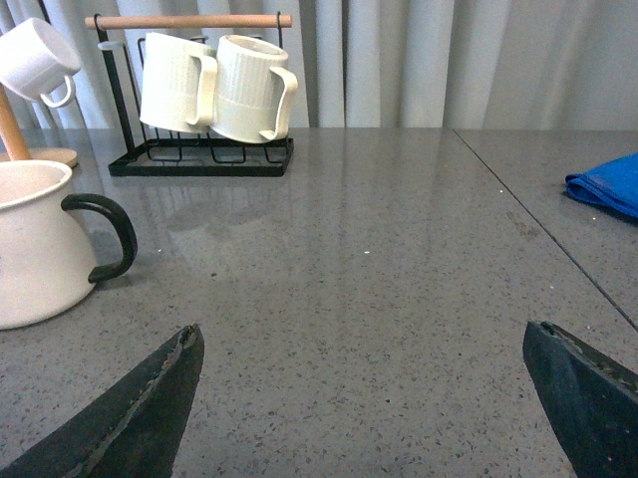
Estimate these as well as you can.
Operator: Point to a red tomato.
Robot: not in the image
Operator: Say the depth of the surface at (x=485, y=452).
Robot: 7.2 in
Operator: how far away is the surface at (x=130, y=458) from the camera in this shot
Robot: 2.7 in
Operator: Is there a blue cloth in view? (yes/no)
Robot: yes
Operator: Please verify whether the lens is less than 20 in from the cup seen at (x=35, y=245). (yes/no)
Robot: yes
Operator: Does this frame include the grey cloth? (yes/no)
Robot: no
